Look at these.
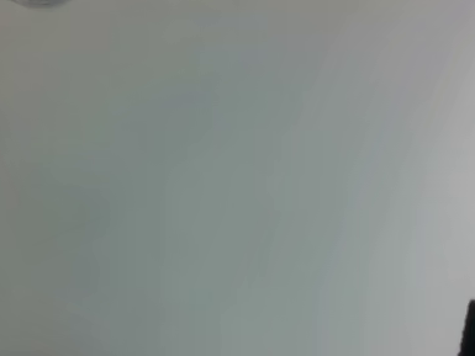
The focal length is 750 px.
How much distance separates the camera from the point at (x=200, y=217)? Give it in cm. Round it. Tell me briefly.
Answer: Its depth is about 40 centimeters.
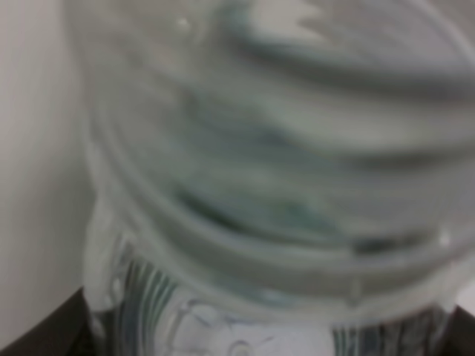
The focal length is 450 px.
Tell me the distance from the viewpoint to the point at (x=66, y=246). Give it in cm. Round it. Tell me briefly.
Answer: Around 27 centimeters.
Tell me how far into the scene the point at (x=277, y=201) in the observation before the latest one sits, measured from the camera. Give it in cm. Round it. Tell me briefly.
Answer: Approximately 41 centimeters.
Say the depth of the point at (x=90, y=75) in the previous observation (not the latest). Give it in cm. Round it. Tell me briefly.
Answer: Looks like 46 centimeters.
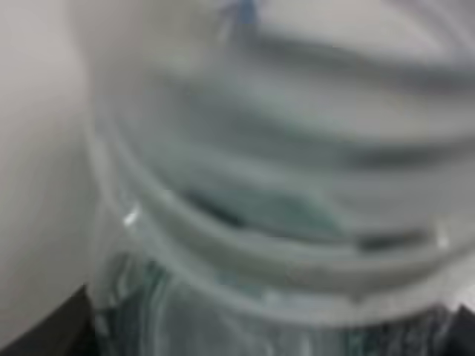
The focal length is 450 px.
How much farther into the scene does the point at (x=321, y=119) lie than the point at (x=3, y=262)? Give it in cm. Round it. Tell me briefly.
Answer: Close to 9 centimeters.
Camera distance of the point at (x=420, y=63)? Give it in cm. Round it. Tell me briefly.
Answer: Its depth is about 28 centimeters.
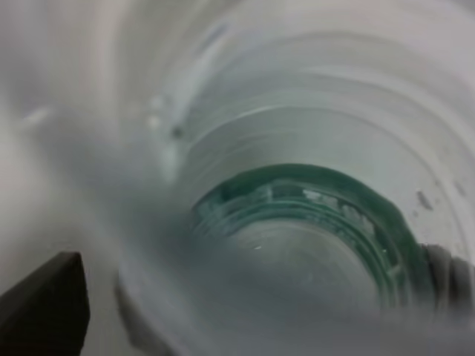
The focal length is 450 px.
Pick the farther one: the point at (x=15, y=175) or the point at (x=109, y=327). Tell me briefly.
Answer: The point at (x=15, y=175) is farther.
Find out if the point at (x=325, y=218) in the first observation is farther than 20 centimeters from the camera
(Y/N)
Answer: Y.
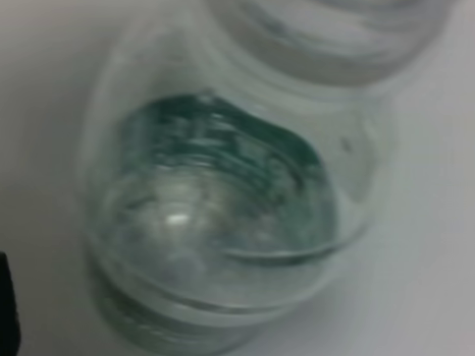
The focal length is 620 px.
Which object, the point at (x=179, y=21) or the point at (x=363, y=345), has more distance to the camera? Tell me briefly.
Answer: The farther one is the point at (x=179, y=21).
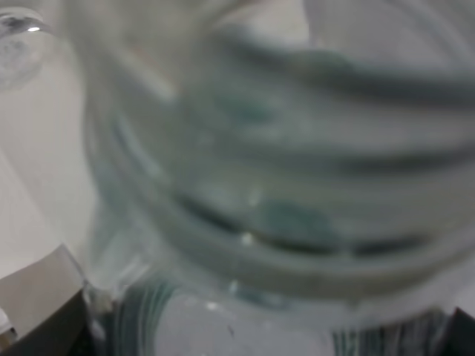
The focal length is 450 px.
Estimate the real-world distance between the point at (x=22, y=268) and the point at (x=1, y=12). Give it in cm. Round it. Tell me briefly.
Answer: 32 centimeters
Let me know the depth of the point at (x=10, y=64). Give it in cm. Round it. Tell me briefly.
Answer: It's about 21 centimeters away.
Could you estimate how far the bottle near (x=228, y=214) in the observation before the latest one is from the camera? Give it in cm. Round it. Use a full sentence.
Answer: The camera is 22 centimeters from the bottle near (x=228, y=214) in the observation before the latest one.
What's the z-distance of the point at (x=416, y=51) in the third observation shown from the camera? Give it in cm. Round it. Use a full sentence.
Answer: The point at (x=416, y=51) in the third observation shown sits about 28 centimeters away.
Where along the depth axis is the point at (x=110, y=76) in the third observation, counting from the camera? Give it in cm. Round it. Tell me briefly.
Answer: Estimated at 22 centimeters.
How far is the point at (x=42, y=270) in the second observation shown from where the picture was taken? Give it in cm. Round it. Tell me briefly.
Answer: The depth is 27 centimeters.
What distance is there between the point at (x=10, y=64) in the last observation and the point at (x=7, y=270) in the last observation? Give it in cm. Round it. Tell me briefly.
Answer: It's about 28 centimeters.
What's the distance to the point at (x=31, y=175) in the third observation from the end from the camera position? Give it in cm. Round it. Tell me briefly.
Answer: Roughly 19 centimeters from the viewpoint.
